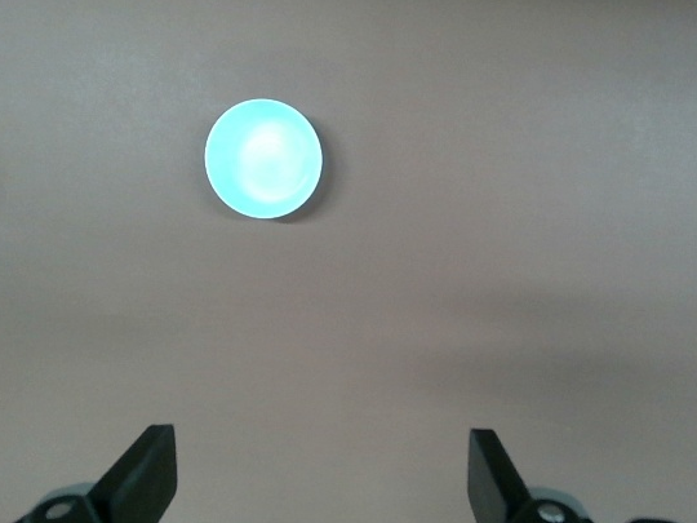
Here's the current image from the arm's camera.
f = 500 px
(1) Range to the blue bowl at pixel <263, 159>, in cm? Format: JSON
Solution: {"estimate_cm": 54}
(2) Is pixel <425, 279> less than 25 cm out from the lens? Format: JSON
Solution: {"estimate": false}
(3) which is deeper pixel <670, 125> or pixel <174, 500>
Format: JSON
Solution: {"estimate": "pixel <174, 500>"}
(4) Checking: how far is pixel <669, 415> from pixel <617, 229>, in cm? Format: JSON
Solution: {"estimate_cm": 24}
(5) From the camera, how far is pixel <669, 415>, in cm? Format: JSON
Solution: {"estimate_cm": 58}
